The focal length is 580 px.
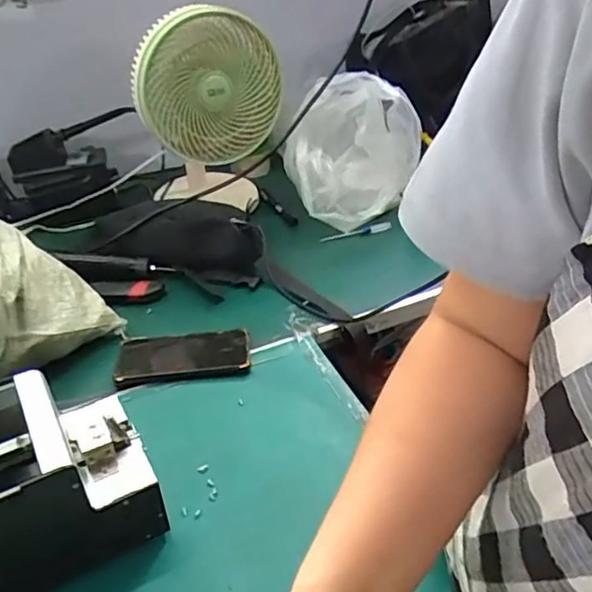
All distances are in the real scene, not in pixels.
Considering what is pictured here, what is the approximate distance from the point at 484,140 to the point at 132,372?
1.859 ft

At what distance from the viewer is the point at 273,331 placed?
0.795m

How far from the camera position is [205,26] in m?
0.856

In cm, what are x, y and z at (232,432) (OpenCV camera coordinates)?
(-7.2, 15.3, 65.0)

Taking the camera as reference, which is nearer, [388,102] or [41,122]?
[388,102]

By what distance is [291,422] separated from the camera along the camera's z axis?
0.662 meters

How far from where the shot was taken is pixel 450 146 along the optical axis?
29.4 cm

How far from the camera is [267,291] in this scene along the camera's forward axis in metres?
0.865

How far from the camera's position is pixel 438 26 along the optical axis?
1.134 m

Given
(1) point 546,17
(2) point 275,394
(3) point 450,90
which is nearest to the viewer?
(1) point 546,17

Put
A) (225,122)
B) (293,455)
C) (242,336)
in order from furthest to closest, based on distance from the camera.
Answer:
(225,122), (242,336), (293,455)

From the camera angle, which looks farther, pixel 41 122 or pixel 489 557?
pixel 41 122

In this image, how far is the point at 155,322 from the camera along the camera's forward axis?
0.815 m

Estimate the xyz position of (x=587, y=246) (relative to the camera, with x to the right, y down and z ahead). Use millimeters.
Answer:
(126, -21, 248)

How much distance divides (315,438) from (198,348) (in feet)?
0.694

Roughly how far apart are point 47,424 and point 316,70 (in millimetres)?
1850

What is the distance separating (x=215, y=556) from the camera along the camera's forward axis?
53.7 centimetres

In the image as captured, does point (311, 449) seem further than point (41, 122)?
No

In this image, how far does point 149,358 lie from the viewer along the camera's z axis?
74.8cm

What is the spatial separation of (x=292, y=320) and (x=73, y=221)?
48.4 cm

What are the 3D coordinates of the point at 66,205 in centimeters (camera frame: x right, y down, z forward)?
(-40.8, -16.1, 103.4)

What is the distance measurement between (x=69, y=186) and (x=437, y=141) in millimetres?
866

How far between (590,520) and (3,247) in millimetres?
673
